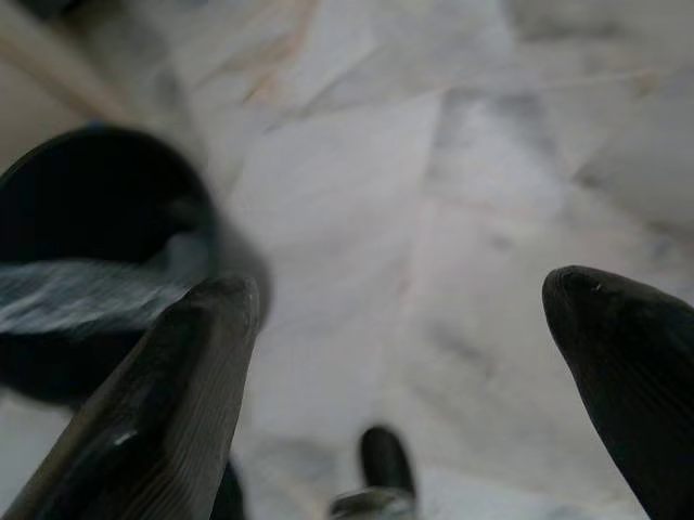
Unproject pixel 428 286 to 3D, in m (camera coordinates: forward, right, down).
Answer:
(0.679, 0.131, 0.052)

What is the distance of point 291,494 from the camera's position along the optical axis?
25.20 inches

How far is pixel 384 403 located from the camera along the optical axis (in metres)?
0.646

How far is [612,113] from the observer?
2.685 ft

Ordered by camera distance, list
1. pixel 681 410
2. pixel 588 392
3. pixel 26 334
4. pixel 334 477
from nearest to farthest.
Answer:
1. pixel 681 410
2. pixel 588 392
3. pixel 26 334
4. pixel 334 477

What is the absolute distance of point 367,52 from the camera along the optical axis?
821 mm

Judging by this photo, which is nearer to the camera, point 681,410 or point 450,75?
point 681,410

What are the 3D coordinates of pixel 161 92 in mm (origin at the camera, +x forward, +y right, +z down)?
(849, -350, -307)

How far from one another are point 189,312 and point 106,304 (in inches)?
18.34

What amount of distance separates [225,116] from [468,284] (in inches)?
21.06

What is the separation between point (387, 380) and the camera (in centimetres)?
65.3

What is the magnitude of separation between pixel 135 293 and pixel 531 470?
56.5 cm

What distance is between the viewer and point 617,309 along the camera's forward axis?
0.073 metres

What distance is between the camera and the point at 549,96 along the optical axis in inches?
32.07

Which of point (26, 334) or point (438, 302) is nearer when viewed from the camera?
point (26, 334)

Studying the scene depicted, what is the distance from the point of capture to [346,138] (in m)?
0.794

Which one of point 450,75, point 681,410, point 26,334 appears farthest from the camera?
point 450,75

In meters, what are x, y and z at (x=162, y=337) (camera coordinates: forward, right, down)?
(0.066, -0.027, 0.013)

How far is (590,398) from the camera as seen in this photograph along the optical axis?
8.3 centimetres

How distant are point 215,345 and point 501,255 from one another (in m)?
0.665

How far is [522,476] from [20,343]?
645 mm

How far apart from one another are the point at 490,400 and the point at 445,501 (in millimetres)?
152

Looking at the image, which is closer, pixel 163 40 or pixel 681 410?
pixel 681 410
